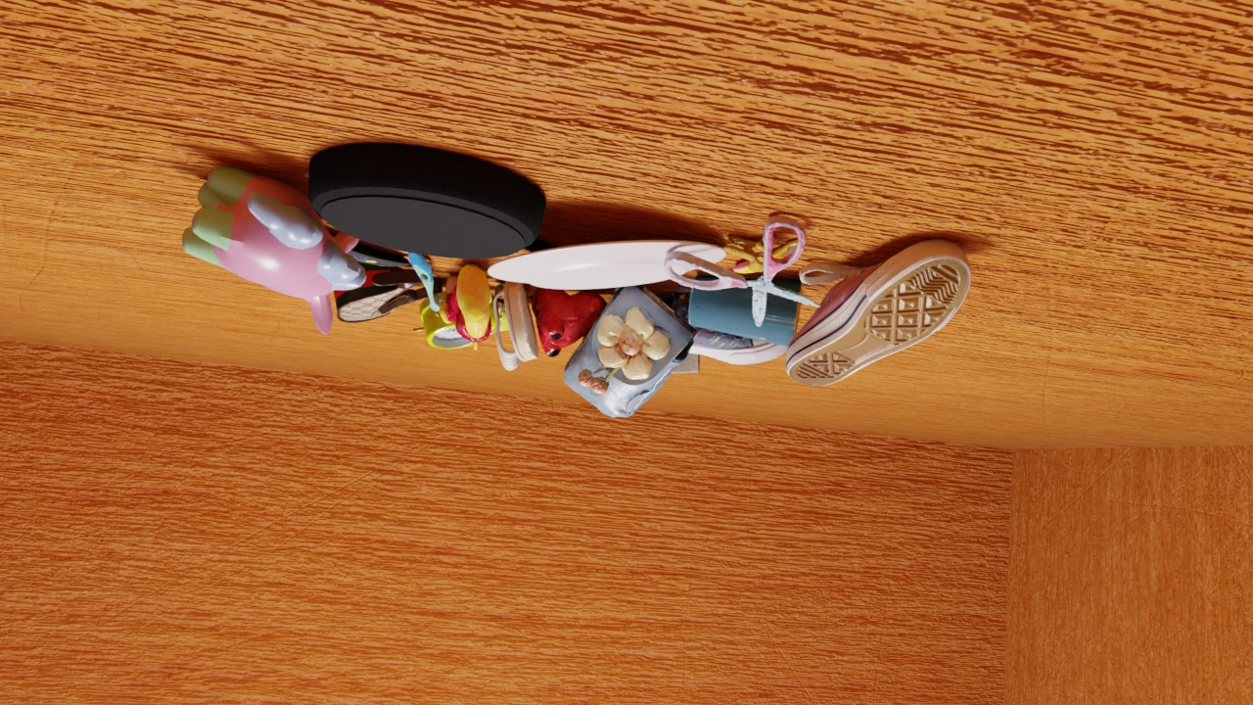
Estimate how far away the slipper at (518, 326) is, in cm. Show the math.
Edge pixels: (503, 283), (516, 368)
Real span across the line of sight ≈ 11.4 cm
Span in the image = √((516 - 503)² + (368 - 283)²) = 86 px
Focal length ≈ 900 px
Distance from the camera = focal length · real span / span in the image = 900 · 11.4 / 86 = 119.3 cm
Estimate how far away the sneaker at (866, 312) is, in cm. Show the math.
Edge pixels: (786, 358), (969, 268)
Real span across the line of sight ≈ 20.4 cm
Span in the image = √((969 - 786)² + (358 - 268)²) = 204 px
Distance from the camera = focal length · real span / span in the image = 900 · 20.4 / 204 = 90.0 cm
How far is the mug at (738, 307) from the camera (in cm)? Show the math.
Edge pixels: (689, 298), (797, 314)
Real span across the line of sight ≈ 12.4 cm
Span in the image = √((797 - 689)² + (314 - 298)²) = 109 px
Distance from the camera = focal length · real span / span in the image = 900 · 12.4 / 109 = 102.4 cm
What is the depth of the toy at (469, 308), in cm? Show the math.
Edge pixels: (469, 263), (469, 343)
Real span across the line of sight ≈ 9.8 cm
Span in the image = 343 - 263 = 80 px
Distance from the camera = focal length · real span / span in the image = 900 · 9.8 / 80 = 110.2 cm
